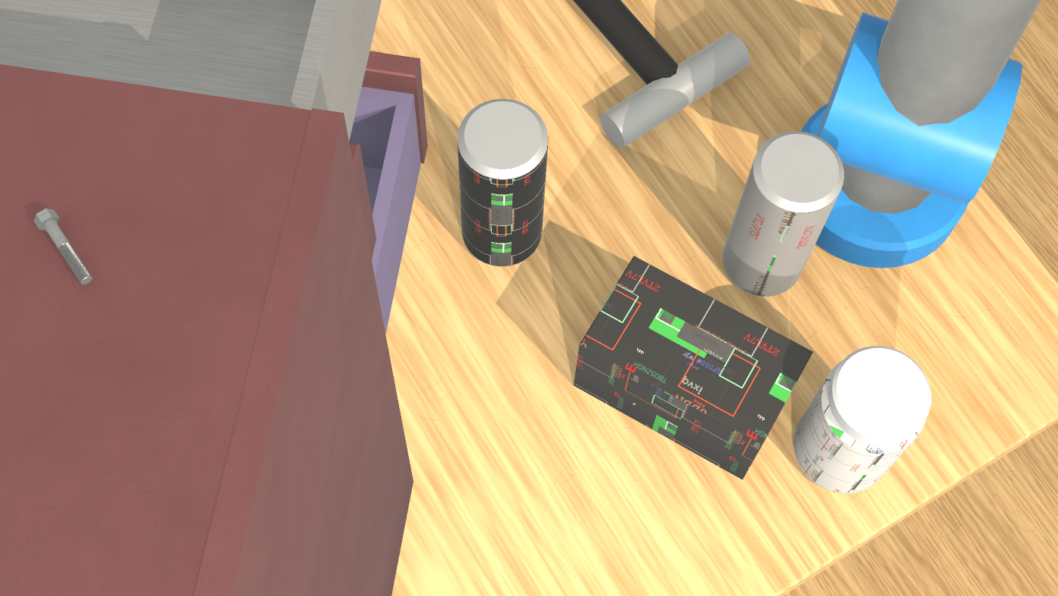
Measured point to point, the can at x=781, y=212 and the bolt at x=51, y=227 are 19 inches apart.
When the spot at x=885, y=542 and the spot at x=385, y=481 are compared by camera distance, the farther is the spot at x=885, y=542.
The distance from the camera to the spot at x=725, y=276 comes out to 39 inches.
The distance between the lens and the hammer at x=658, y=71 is 40 inches.
